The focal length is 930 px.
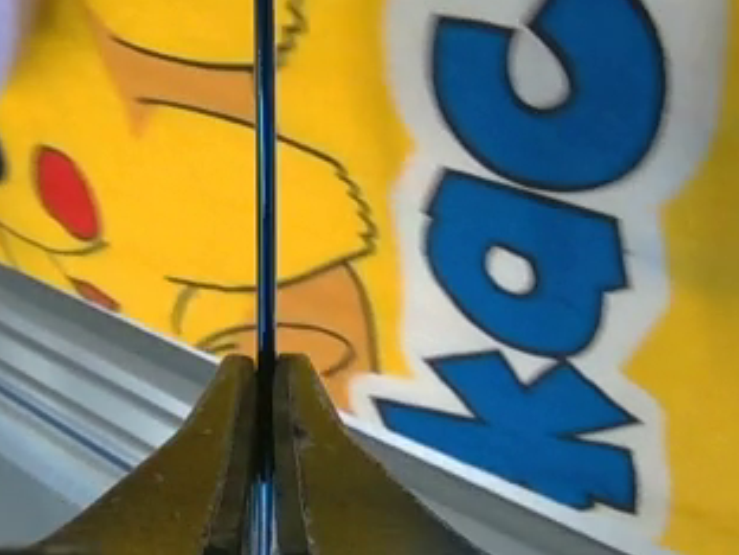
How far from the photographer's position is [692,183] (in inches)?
6.39

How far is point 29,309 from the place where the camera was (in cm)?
37.6

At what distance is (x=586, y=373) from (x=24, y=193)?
0.20 meters

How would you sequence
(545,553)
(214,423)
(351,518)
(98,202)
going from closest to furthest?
(351,518), (214,423), (545,553), (98,202)

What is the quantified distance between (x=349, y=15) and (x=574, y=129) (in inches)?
1.94

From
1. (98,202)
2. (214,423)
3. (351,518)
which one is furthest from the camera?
(98,202)

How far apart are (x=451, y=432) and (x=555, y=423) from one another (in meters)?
0.03

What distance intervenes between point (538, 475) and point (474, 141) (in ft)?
0.31

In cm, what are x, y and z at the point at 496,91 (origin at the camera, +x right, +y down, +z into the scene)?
(2.3, -3.5, 17.3)

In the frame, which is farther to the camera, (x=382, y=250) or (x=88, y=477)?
(x=88, y=477)

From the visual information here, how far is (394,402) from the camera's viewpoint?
25.3 centimetres

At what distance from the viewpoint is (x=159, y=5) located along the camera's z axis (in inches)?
8.15

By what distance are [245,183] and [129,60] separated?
42 mm

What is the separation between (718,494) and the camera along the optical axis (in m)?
0.20

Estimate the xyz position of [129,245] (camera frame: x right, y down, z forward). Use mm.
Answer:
(-76, -10, 286)

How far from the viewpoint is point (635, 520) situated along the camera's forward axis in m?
0.22

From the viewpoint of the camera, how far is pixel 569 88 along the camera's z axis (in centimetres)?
16.5

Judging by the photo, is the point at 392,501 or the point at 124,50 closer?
the point at 392,501

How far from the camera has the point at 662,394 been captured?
195mm

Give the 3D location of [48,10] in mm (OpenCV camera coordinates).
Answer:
(-83, -69, 231)

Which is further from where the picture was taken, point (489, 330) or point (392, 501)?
point (489, 330)

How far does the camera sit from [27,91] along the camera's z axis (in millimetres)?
266

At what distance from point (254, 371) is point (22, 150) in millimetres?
191
